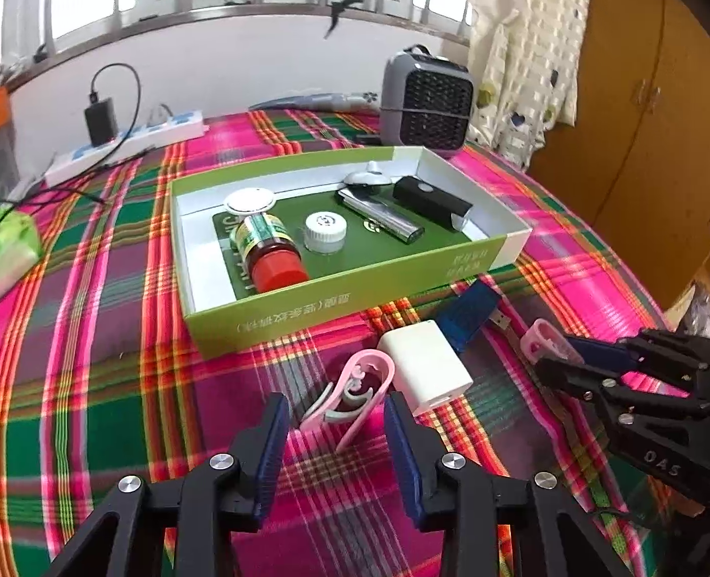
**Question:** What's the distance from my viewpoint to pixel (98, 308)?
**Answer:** ~6.0 inches.

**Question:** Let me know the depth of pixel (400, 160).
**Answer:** ~11.6 inches.

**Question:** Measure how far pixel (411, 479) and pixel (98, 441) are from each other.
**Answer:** ~5.7 inches.

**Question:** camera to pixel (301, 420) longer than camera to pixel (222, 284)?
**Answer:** No.

